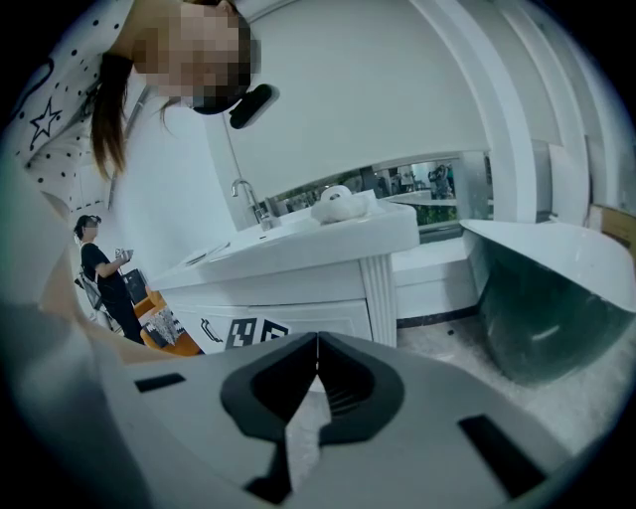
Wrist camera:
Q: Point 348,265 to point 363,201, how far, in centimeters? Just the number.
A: 19.7
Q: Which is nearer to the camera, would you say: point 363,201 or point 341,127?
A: point 363,201
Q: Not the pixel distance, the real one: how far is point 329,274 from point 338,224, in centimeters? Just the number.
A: 9.3
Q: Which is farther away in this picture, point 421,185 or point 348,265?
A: point 421,185
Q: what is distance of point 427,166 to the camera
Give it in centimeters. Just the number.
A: 101.5
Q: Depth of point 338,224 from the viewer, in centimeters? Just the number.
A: 18.4
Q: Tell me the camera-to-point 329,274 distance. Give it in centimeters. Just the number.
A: 24.3
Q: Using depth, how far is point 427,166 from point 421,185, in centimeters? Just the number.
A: 17.5
